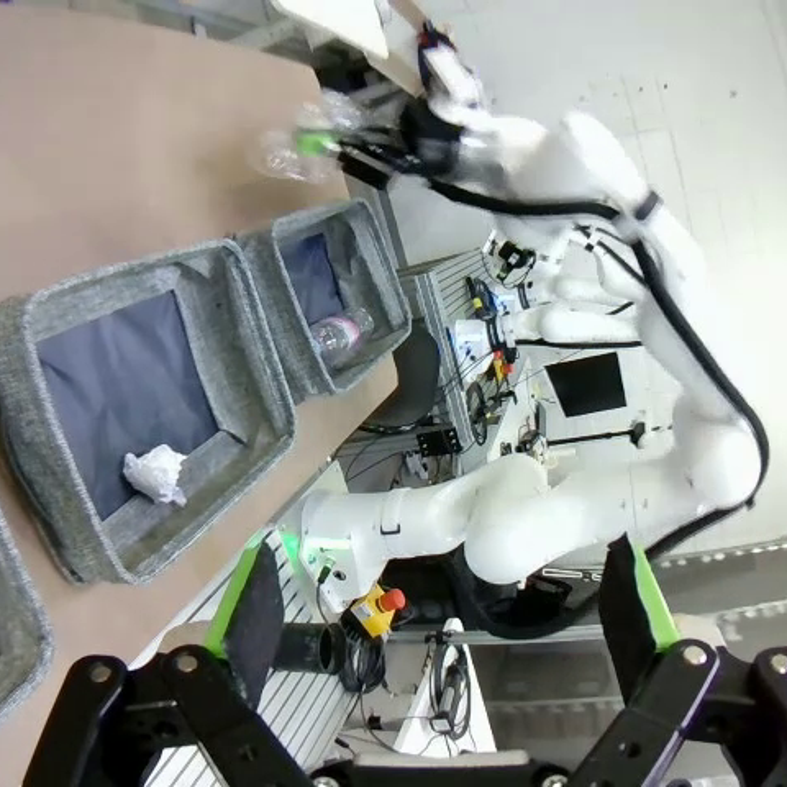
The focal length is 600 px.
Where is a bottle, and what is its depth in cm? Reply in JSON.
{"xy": [338, 335], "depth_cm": 79.0}
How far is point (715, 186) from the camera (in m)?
2.90
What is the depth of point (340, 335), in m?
0.79
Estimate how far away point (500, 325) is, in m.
2.09
